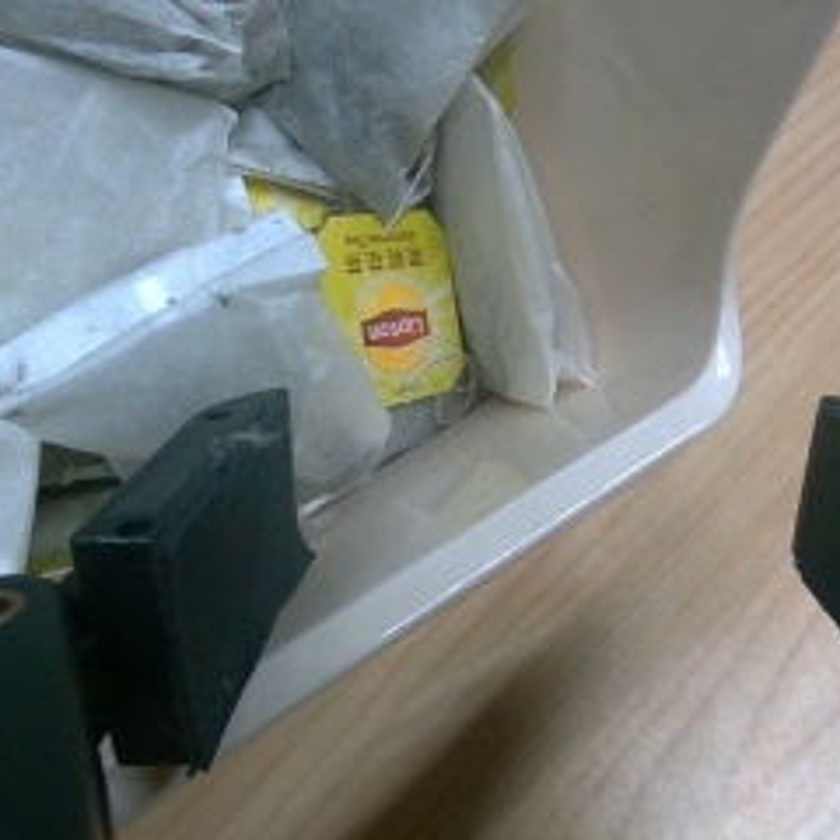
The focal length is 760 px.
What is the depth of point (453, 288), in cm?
13.3
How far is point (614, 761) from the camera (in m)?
0.133
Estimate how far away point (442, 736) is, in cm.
13.2
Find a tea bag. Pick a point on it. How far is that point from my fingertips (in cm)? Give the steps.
Where the fingertips would meet: at (544, 471), depth: about 11.4 cm
Tea bag: at (512, 288), depth: about 12.1 cm
Forward = object depth - fingertip depth = 12.1 - 11.4 = 0.7 cm
Right of the fingertips: about -0.4 cm
Down from the fingertips: about -2.8 cm
Total distance = sqrt(forward^2 + right^2 + down^2) = sqrt(0.7^2 + (-0.4)^2 + (-2.8)^2) = 2.9 cm
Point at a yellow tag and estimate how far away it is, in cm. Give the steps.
Location: (390, 278)
Opposite edges: (378, 221), (404, 401)
Apparent size = sqrt((404 - 378)^2 + (401 - 221)^2) = 182 px
Actual size: about 3.0 cm
Distance = focal length * actual size / apparent size = 760 * 3.0 / 182 = 12.5 cm
